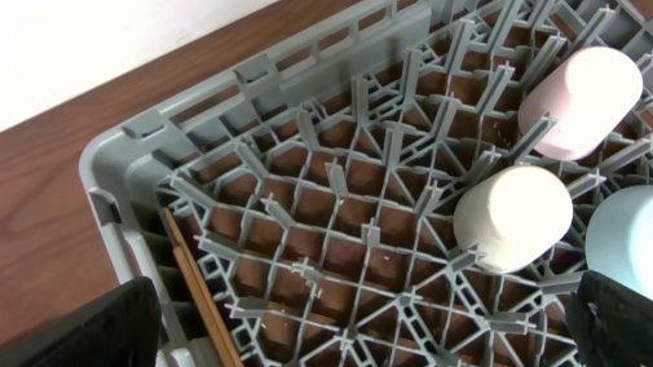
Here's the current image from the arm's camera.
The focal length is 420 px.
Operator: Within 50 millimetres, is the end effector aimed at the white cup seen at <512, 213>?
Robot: no
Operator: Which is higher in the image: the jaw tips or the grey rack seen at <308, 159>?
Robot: the grey rack seen at <308, 159>
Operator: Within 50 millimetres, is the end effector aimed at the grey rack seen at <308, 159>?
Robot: no
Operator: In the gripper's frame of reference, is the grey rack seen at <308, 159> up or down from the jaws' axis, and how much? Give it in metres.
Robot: 0.094 metres down
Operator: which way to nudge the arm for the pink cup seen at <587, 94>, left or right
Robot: right
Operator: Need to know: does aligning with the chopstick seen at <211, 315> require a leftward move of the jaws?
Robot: yes
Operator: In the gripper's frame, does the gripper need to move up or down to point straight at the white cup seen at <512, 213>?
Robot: down
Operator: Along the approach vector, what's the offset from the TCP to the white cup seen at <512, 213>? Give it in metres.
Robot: 0.167 metres
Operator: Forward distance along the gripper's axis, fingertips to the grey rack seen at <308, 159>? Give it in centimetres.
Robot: 28.7 centimetres
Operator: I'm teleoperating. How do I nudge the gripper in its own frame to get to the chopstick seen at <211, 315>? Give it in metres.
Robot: 0.120 metres left, then 0.186 metres down, then 0.183 metres forward
